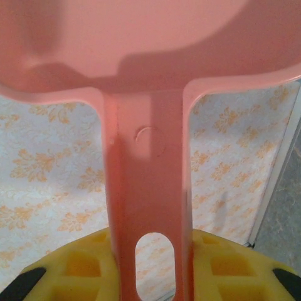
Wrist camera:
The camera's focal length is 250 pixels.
- depth of pixel column 299, row 152 relative to the pink dustpan at column 162, row 63, how much more
- Around 40.6 cm.
- depth of pixel column 222, row 192 relative to pixel column 249, row 81, how much more
- Around 52.7 cm.
- depth of pixel column 16, row 226 relative to pixel column 131, row 273, how much more
- Around 28.1 cm.
- Pixel column 8, row 119 and pixel column 279, row 215: which is further from the camera?
- Pixel column 279, row 215.
- Distance of pixel column 299, row 152 relative to the pink dustpan at column 162, row 63?
- Around 51.5 cm.
